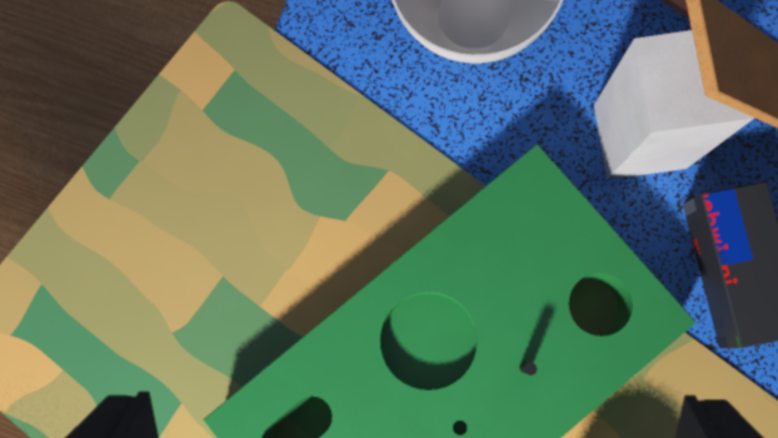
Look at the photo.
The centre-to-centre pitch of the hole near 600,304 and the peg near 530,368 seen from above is 4.6cm.
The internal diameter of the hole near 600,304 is 2.9cm.
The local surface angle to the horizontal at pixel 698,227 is 90°.
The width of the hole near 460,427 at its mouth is 0.7cm.
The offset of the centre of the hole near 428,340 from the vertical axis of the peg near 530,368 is 4.6cm.
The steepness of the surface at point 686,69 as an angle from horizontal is 0°.
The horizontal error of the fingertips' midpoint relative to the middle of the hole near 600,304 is 8.0cm.
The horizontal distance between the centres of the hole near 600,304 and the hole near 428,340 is 8.2cm.
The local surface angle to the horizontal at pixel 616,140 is 90°.
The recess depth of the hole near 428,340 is 1.1cm.
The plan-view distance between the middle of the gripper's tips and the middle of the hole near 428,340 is 1.4cm.
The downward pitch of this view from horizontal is 79°.
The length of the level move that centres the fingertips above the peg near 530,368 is 4.0cm.
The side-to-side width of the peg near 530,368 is 0.6cm.
